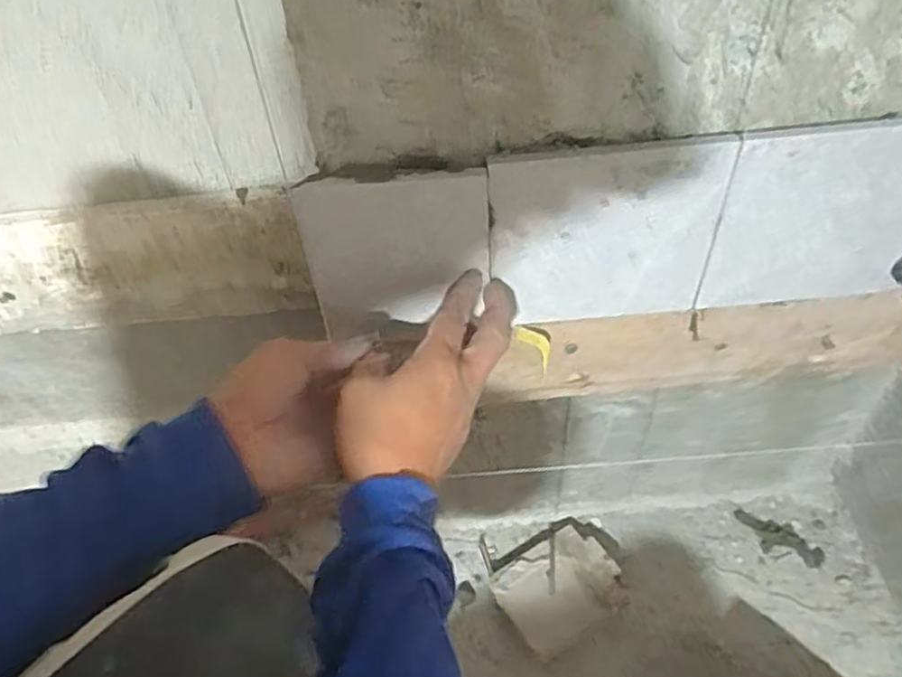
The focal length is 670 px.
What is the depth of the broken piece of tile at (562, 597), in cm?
70.0
